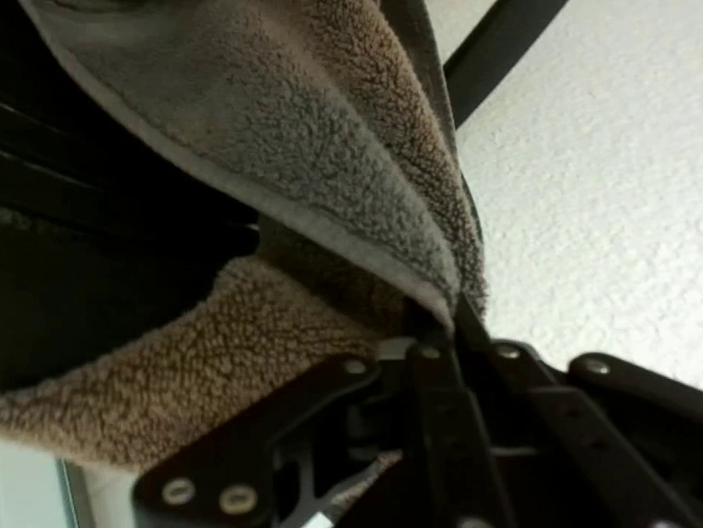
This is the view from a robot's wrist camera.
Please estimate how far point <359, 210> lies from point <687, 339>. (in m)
0.327 meters.

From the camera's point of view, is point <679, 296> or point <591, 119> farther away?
Point <591, 119>.

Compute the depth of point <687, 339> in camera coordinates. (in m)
0.375 meters.

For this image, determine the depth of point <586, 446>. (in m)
0.089 meters.

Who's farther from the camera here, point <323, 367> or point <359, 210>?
Point <359, 210>.

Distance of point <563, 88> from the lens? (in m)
0.512 meters.

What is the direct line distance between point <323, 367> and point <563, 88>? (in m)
0.482 meters.

